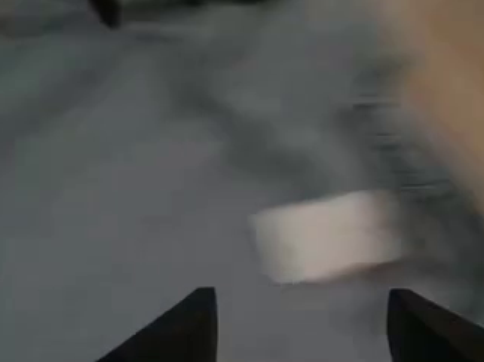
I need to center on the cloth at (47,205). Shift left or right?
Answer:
Should be left.
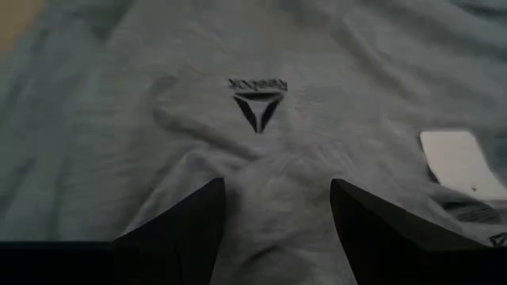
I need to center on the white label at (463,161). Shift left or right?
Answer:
Should be right.
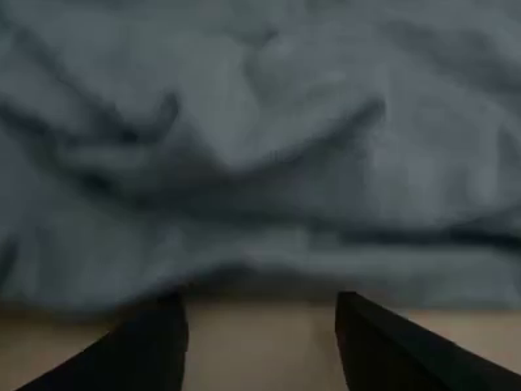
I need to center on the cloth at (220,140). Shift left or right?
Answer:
Should be left.
